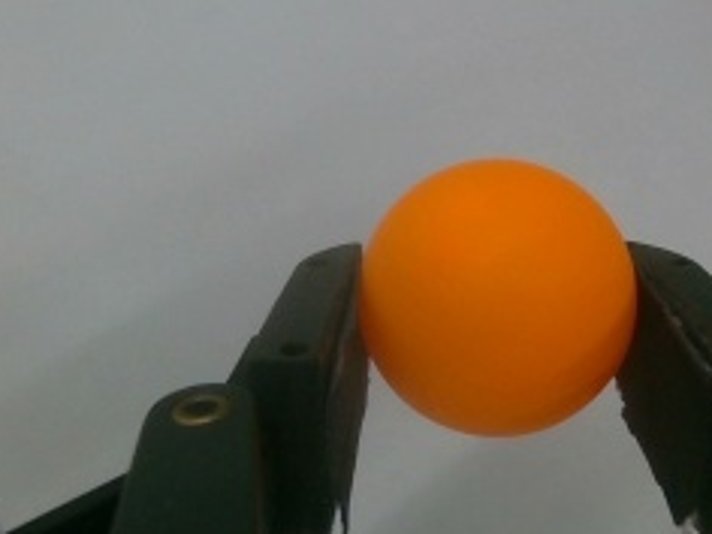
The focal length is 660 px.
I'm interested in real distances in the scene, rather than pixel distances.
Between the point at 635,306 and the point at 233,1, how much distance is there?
25.0 cm

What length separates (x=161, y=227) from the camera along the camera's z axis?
223 mm

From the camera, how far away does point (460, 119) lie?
0.813ft

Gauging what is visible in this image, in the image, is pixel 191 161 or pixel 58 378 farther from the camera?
pixel 191 161

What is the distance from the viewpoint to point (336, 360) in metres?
0.08

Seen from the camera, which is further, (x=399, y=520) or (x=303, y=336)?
(x=399, y=520)

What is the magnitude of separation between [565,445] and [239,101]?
16.9 cm

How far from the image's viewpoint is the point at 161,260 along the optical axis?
21.6 centimetres

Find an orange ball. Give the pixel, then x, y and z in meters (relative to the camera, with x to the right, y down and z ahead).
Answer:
(493, 297), at (0.015, 0.003, 0.069)

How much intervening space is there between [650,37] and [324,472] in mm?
269

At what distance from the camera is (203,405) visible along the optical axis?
0.235ft

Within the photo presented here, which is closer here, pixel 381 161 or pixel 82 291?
pixel 82 291

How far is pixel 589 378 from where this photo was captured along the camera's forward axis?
76mm

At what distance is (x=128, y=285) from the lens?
0.21 metres

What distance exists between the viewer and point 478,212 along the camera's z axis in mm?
72

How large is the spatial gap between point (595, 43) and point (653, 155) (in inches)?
2.53

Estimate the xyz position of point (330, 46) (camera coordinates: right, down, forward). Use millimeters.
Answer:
(-10, -90, 269)

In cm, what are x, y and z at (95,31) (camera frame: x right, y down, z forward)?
(-10.3, -9.4, 27.3)
